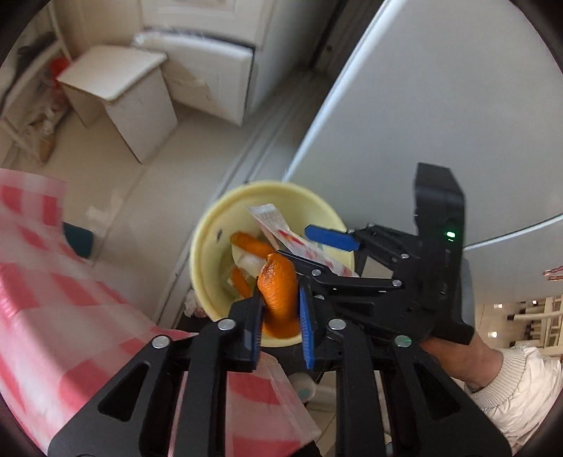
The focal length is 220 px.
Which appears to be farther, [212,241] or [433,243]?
[212,241]

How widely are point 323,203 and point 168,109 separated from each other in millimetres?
496

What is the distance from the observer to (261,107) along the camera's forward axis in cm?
63.5

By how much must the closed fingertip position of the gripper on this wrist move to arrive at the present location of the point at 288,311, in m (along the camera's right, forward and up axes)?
(0.005, -0.028, -0.007)

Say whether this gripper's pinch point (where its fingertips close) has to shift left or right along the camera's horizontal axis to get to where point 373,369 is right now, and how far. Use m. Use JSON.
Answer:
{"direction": "right", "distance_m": 0.028}

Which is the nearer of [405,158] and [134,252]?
[405,158]

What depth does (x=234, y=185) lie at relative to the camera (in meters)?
0.554

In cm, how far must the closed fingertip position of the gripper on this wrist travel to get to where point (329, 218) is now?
19.2

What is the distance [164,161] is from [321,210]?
464mm

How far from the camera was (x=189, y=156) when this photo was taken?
53.9cm

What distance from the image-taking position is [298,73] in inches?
28.74

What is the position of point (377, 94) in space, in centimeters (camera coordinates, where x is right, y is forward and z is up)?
(10.5, 18.5, 14.4)

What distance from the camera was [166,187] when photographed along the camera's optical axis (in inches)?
19.96

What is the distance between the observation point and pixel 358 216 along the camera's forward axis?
0.446m

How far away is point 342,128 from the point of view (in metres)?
0.252

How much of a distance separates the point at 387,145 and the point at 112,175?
2.170ft

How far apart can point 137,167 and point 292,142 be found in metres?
0.468

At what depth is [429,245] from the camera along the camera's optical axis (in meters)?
0.091

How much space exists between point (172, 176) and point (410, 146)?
0.539 m

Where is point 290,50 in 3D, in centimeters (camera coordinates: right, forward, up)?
(2.8, 44.7, 49.1)

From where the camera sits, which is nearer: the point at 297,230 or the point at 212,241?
the point at 212,241

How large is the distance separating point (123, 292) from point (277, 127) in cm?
64.6

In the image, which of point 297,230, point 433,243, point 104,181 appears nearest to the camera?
point 433,243

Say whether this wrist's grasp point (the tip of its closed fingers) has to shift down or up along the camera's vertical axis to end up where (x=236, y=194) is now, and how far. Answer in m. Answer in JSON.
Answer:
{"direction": "up", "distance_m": 0.080}

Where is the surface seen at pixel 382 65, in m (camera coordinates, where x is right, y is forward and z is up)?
(0.100, 0.149, 0.159)

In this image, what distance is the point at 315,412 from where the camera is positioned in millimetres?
408

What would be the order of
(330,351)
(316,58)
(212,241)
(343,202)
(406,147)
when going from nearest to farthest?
(330,351) < (406,147) < (212,241) < (343,202) < (316,58)
